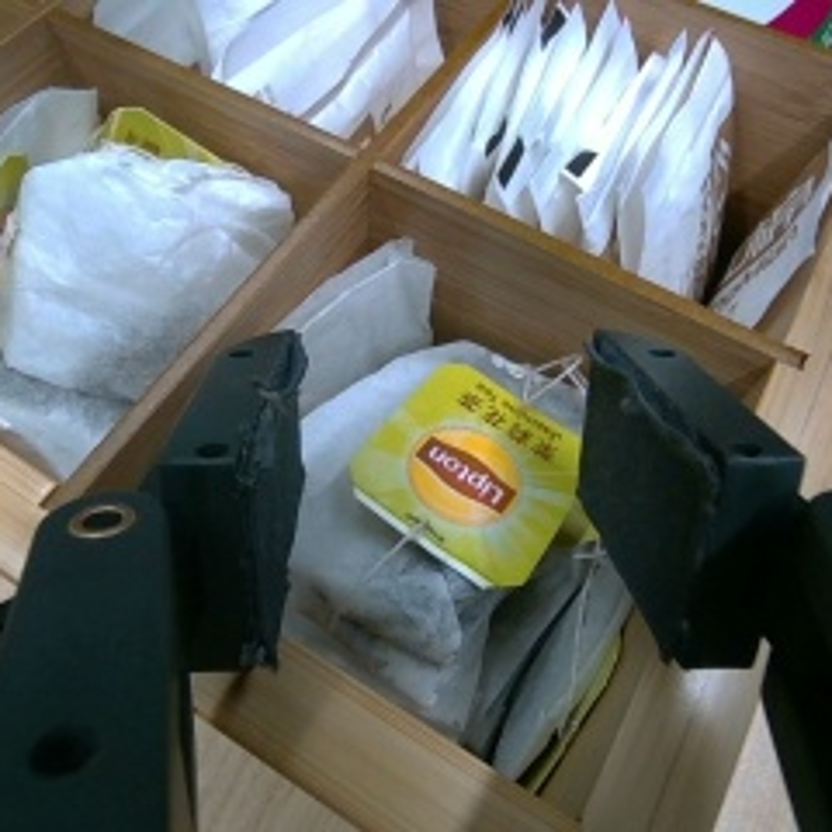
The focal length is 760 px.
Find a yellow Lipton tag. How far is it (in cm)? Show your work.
Pixel: (466, 466)
Opposite edges: (392, 420), (557, 529)
Size in pixels = √((557 − 392)² + (529 − 420)²) = 198 px
True size ≈ 2.7 cm
Depth = focal length × true size ÷ size in pixels = 760 × 2.7 ÷ 198 = 10.4 cm
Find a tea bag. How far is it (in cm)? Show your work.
Pixel: (150, 230)
Opposite edges: (96, 394), (171, 160)
Size in pixels = √((171 − 96)² + (394 − 160)²) = 246 px
True size ≈ 4.2 cm
Depth = focal length × true size ÷ size in pixels = 760 × 4.2 ÷ 246 = 13.0 cm
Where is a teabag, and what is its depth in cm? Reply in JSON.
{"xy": [46, 126], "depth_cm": 12.4}
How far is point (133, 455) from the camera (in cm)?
9.7
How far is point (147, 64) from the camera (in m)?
0.130
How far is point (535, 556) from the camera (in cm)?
9.9
